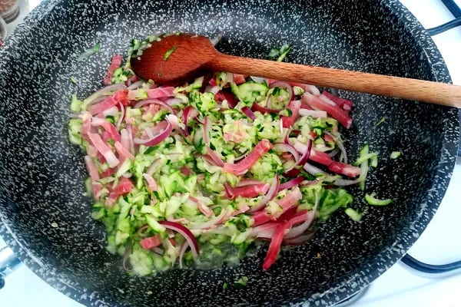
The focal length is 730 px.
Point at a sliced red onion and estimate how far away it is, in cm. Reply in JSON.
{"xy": [155, 102], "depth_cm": 52.2}
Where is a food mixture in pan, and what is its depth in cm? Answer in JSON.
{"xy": [213, 165], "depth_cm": 49.6}
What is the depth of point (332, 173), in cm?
50.0
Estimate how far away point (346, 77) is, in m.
0.47
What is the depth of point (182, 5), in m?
0.55
